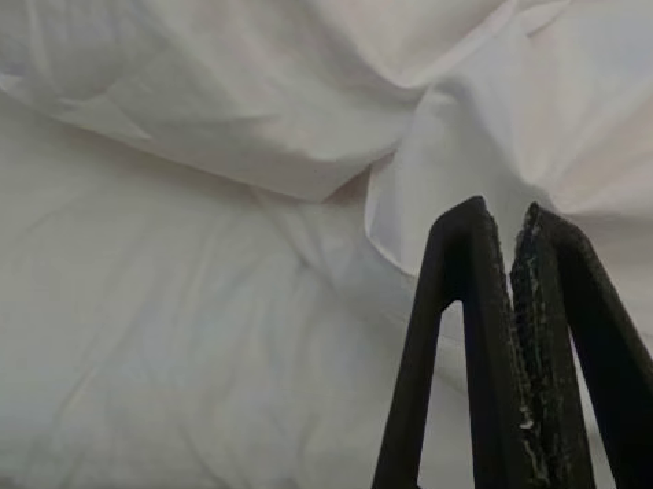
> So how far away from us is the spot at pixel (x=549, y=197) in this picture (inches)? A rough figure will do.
7 inches.
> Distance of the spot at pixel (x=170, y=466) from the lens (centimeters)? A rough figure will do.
28 centimeters.
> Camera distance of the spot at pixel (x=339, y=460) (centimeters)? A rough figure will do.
27 centimeters.
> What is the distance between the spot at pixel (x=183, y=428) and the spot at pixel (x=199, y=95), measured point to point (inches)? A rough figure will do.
4 inches.
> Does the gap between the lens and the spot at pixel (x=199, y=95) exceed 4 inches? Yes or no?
Yes.
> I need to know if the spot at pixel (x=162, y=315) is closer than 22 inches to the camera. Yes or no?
Yes.
